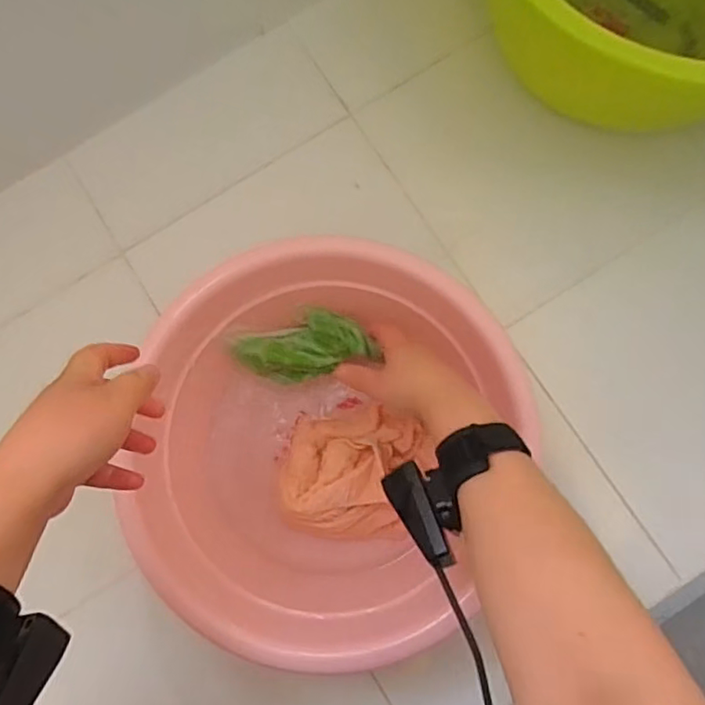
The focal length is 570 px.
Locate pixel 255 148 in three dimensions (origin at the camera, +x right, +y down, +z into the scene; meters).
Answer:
(-0.110, -0.233, 0.651)

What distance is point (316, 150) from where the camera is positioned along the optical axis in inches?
25.52

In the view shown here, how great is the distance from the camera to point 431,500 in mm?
388

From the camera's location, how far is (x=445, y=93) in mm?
629

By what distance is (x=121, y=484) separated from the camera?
37.2 cm

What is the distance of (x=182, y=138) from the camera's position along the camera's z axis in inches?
25.47

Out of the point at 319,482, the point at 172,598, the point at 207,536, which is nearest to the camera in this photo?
the point at 172,598

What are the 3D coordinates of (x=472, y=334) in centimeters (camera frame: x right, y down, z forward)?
(10.5, -1.6, 49.5)

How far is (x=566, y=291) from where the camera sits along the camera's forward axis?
2.037 feet

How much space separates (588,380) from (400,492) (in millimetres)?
314

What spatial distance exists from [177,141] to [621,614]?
0.616 metres

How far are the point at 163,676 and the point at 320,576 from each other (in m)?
0.201

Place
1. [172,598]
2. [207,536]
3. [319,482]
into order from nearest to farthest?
[172,598] < [319,482] < [207,536]

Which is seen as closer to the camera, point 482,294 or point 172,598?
point 172,598

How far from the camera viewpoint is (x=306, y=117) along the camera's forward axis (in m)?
0.652

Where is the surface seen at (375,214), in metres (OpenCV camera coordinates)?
(0.026, -0.155, 0.640)

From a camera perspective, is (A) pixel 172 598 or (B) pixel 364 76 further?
(B) pixel 364 76

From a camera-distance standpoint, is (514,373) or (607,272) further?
(607,272)

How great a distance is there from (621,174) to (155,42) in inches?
24.91

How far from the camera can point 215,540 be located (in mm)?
593

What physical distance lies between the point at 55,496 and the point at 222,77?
1.721ft

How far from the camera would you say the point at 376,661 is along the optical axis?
0.452 meters

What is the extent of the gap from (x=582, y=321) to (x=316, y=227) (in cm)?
31.0
